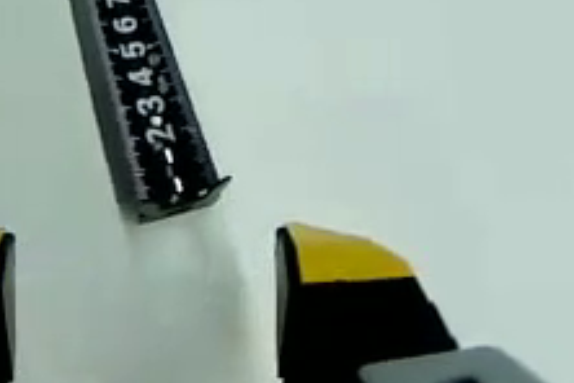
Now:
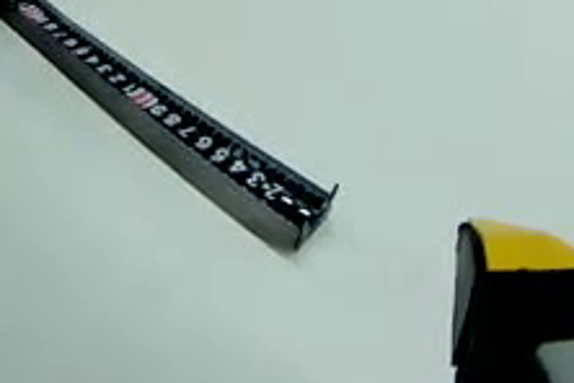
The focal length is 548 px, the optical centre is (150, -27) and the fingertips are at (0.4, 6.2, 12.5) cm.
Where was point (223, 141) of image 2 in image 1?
[148, 34]
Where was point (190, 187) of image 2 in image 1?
[82, 69]
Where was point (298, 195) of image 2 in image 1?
[183, 158]
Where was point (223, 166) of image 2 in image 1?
[124, 67]
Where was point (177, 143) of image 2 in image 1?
[92, 9]
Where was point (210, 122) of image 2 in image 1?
[149, 4]
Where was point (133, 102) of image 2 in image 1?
out of view
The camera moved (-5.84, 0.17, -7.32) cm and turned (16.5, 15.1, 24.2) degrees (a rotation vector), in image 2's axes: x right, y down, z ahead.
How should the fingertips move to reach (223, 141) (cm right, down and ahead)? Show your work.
Match in image 1: (148, 34)
Lens distortion: small
With the camera's turn undone = (148, 34) rotated by (-16.5, -15.1, -24.2) degrees = (62, 232)
Disparity in x = 62 - 223 = -161 px
Pixels from centre = 62 - 150 = -88 px
Depth = (focal length * move right - pixels from centre * move ahead) / disparity = (548 * (-5.84) - (-88) * (-7.32)) / (-161) = (-3200.32 - 644.16) / (-161) = -3844.48 / (-161) = 23.9 cm
Right of the camera ≈ 3.3 cm
Down from the camera ≈ 7.6 cm
From the fingertips = (right, down, depth) - fingertips = (3.3, 7.6, 23.9) - (0.4, 6.2, 12.5) = (2.9, 1.4, 11.4) cm
Would closing now pinch that exact spot? no
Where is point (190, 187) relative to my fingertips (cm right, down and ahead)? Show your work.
Match in image 1: (82, 69)
Lens distortion: noticeable, but triangulation still works here
With the camera's turn undone = (82, 69) rotated by (-16.5, -15.1, -24.2) degrees = (6, 311)
Disparity in x = 6 - 190 = -184 px
Pixels from centre = 6 - 150 = -144 px
Depth = (focal length * move right - pixels from centre * move ahead) / disparity = (548 * (-5.84) - (-144) * (-7.32)) / (-184) = (-3200.32 - 1054.08) / (-184) = -4254.4 / (-184) = 23.1 cm
Right of the camera ≈ 1.7 cm
Down from the camera ≈ 9.5 cm
From the fingertips = (right, down, depth) - fingertips = (1.7, 9.5, 23.1) - (0.4, 6.2, 12.5) = (1.3, 3.3, 10.6) cm
Would closing now pinch that exact spot? no
